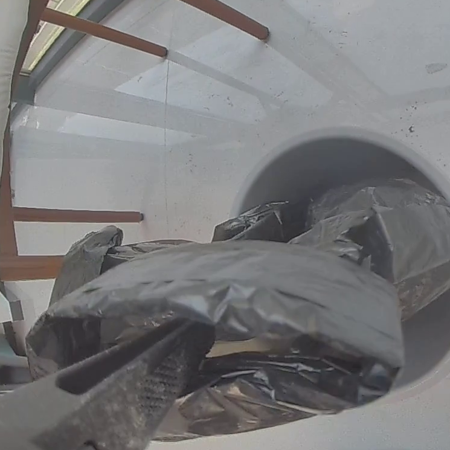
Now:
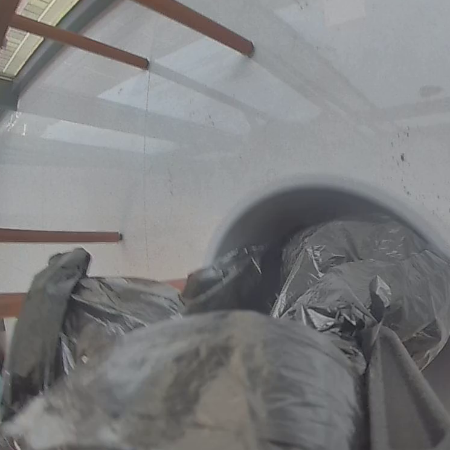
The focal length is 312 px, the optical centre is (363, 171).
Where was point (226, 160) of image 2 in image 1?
[245, 139]
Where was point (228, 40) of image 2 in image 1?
[245, 26]
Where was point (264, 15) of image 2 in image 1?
[278, 3]
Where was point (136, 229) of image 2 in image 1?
[157, 209]
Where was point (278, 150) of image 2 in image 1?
[294, 127]
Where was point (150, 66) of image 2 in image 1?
[169, 54]
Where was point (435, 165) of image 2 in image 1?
[441, 137]
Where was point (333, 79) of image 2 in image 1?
[345, 60]
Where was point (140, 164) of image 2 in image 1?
[161, 148]
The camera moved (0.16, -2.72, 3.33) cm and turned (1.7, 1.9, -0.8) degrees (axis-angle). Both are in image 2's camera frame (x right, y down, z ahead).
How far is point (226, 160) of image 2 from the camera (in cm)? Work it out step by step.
In image 1: (245, 139)
Lens distortion: too large to triangulate
Depth ≈ 52.4 cm
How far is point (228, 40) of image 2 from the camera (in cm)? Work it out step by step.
In image 1: (245, 26)
Lens distortion: too large to triangulate
Depth ≈ 46.6 cm
